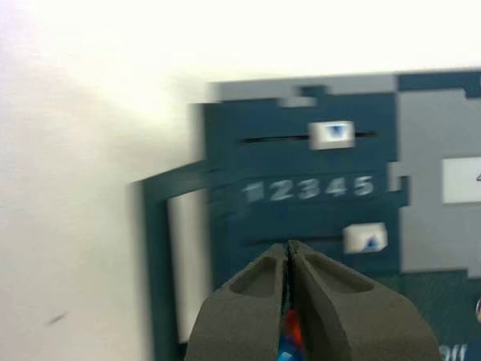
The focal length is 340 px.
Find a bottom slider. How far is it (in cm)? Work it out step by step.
Location: (366, 237)
Edges: (342, 239), (388, 236)
Apparent size = √((388 − 342)² + (239 − 236)²) = 46 px
True size ≈ 2.6 cm
Depth = focal length × true size ÷ apparent size = 340 × 2.6 ÷ 46 = 19.2 cm
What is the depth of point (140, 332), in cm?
28.6
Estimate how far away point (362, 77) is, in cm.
18.8
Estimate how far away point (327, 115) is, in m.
0.188
